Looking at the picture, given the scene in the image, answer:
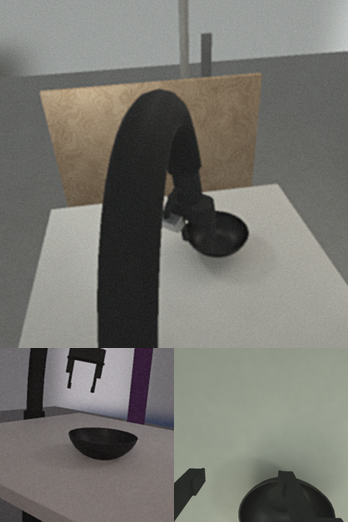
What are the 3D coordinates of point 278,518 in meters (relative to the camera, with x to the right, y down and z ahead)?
(0.039, 0.186, 0.287)

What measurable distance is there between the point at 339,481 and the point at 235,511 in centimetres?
23.9

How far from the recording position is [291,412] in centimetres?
22.5

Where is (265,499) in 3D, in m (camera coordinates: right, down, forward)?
(0.009, 0.139, 0.280)

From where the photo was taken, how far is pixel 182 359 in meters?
0.217

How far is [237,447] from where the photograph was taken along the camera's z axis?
25.5cm

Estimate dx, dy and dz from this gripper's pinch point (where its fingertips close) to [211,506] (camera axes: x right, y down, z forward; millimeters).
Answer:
(-103, 138, 205)

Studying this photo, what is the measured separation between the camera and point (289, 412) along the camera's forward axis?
22.5 centimetres

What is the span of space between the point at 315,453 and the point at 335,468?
0.163ft

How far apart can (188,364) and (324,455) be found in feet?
0.956

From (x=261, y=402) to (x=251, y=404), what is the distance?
1.8 cm

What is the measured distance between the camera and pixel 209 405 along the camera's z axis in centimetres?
23.6

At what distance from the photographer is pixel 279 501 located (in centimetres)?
27.9

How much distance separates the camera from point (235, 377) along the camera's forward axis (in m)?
0.217

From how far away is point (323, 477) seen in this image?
0.256m

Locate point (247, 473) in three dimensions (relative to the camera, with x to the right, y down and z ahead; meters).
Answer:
(-0.029, 0.081, 0.271)

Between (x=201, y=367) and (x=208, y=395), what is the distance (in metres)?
0.047

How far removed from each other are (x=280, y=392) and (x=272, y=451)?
0.111 m

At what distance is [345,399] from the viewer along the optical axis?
211mm
